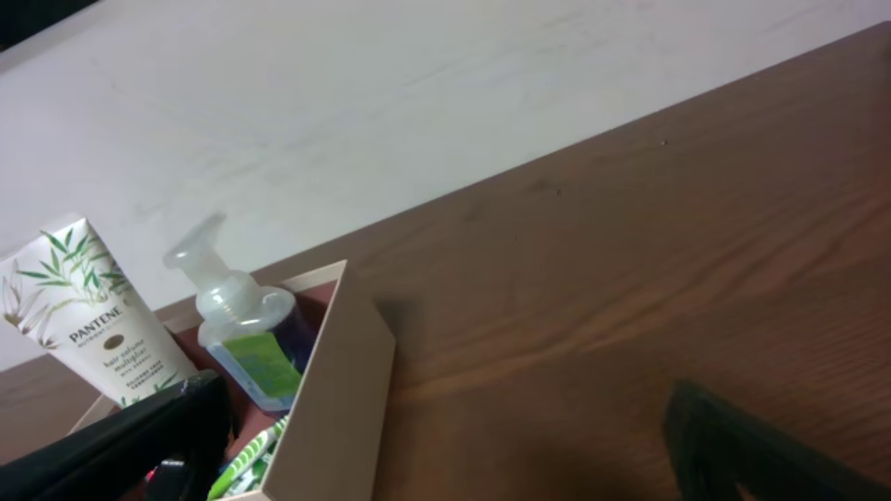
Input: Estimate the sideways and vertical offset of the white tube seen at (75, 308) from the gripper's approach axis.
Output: Move the gripper 24.6 cm left and 9.0 cm down.
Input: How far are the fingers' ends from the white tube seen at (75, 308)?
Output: It measures 32.0 cm.
